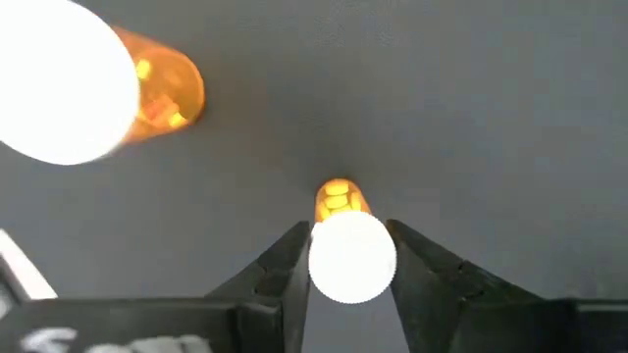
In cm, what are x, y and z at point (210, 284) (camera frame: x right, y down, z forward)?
(-5.9, 6.0, 17.8)

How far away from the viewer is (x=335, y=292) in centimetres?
9.0

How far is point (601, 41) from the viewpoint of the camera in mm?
140

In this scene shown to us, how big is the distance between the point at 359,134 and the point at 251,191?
0.062m

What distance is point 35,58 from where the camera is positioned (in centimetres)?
8.3

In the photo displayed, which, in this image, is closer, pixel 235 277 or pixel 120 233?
pixel 235 277

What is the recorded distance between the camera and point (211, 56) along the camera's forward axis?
14.8cm

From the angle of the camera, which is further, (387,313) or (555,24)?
(387,313)

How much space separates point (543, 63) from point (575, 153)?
4.7cm

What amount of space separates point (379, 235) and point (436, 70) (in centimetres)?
9.5

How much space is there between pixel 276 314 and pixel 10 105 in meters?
0.093

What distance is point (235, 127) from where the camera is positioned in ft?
0.512

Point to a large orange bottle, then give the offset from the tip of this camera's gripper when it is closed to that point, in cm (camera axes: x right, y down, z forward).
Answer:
[68,83], offset (-7.7, -4.4, -2.4)

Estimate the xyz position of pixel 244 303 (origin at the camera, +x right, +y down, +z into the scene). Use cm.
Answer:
(-0.9, 1.6, 4.0)

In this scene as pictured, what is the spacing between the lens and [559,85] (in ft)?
0.477

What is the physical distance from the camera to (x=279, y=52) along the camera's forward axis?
0.147m

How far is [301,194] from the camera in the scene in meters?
0.163

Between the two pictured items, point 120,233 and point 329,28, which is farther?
point 120,233
